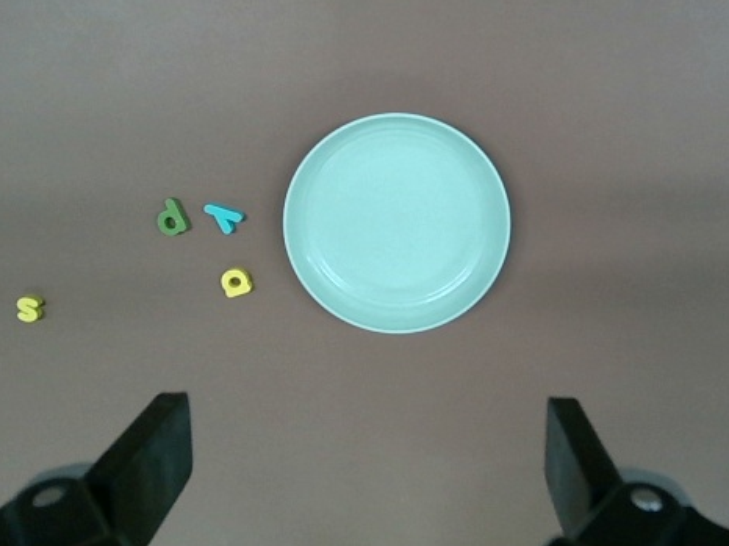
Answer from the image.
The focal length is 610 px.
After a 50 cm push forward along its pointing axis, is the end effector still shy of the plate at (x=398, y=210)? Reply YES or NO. NO
